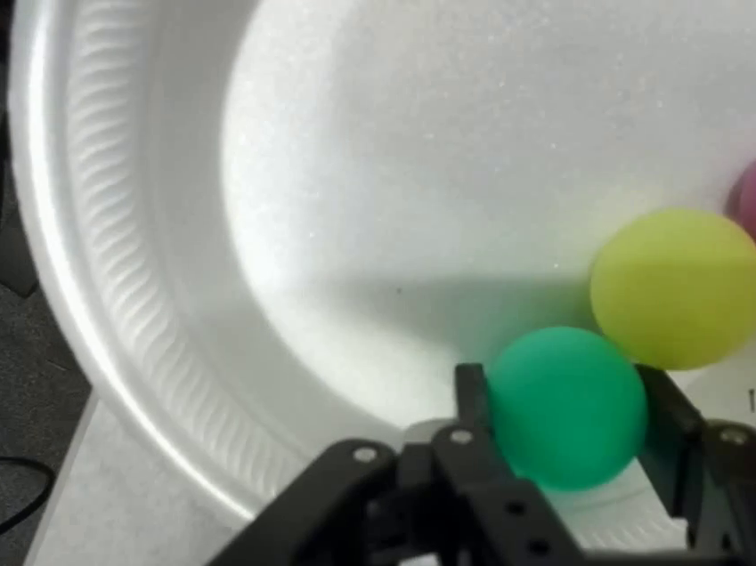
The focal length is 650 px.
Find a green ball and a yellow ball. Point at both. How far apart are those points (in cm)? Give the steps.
Green ball: pixel (567, 410), depth ≈ 14.3 cm
Yellow ball: pixel (678, 287), depth ≈ 15.1 cm
Offset in the image plane ≈ 3.9 cm
Depth offset = 15.1 - 14.3 = 0.8 cm
Total distance = sqrt(offset in the image plane^2 + depth offset^2) = sqrt(3.9^2 + 0.8^2) = 4.0 cm
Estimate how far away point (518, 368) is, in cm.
15.0
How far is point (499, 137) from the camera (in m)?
0.164
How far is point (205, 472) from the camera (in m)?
0.162
